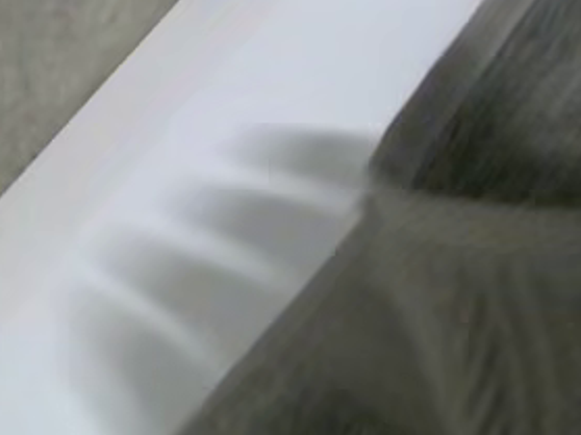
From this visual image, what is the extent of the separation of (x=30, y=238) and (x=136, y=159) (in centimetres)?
7.0

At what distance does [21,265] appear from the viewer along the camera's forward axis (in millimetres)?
357

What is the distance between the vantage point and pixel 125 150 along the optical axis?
1.213 feet

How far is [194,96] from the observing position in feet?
1.161

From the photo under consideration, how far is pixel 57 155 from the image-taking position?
1.471 ft

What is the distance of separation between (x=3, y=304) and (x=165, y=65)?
15.5 cm

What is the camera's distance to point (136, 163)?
0.347 meters

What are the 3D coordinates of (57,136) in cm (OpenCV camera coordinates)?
(-14.1, -4.9, 48.1)

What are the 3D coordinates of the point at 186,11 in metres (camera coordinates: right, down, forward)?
(-0.062, -0.122, 0.476)

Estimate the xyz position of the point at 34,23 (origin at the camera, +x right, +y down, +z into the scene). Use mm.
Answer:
(-153, -116, 471)

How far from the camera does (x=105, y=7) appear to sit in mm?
491

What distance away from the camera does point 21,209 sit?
1.379 ft

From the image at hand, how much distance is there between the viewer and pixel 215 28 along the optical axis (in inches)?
16.18

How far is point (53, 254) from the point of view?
33.7 cm
